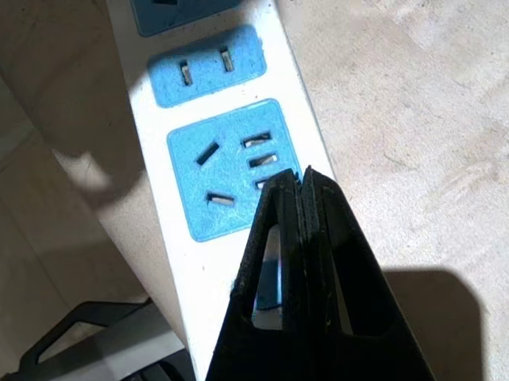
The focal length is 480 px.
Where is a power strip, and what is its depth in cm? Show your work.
Position in the image: (221, 105)
Opposite edges: (145, 164), (316, 124)
Apparent size = √((316 - 145)² + (164 - 124)²) = 176 px
True size ≈ 4.8 cm
Depth = focal length × true size / apparent size = 480 × 4.8 / 176 = 13.1 cm
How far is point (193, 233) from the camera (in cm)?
12.9
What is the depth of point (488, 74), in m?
0.127
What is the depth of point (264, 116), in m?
0.127
